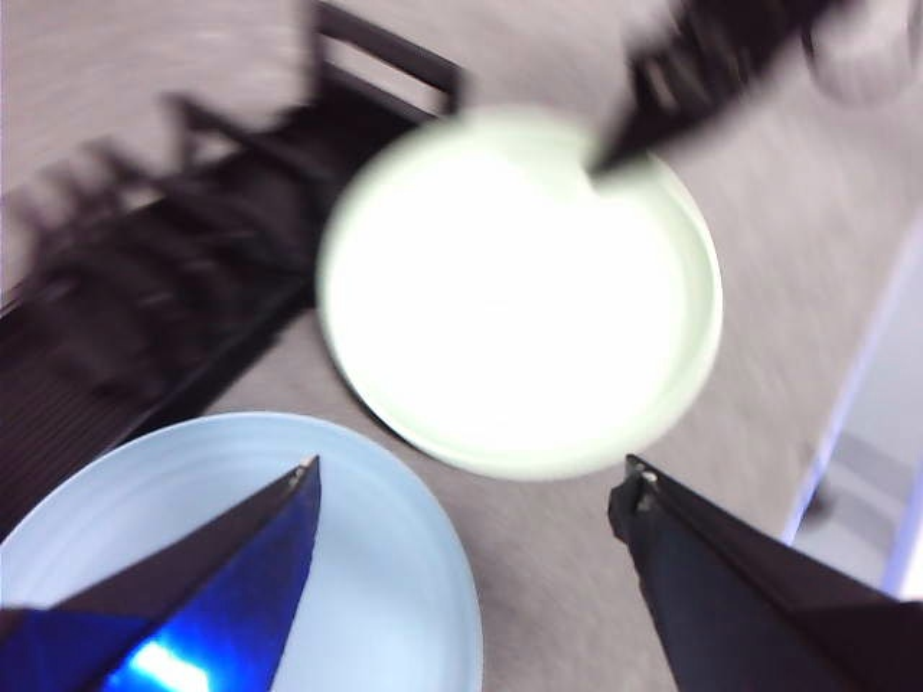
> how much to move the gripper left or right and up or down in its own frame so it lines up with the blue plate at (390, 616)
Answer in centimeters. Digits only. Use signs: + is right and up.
-3.5, -13.1
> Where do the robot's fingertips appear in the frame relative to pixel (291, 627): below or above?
above
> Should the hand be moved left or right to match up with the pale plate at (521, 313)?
right
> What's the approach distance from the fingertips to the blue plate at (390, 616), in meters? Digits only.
0.104
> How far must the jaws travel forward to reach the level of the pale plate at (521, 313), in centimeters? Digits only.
23.3
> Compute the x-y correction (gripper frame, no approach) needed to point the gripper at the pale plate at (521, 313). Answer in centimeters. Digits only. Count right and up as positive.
2.7, -3.8
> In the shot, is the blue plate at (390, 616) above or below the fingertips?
below
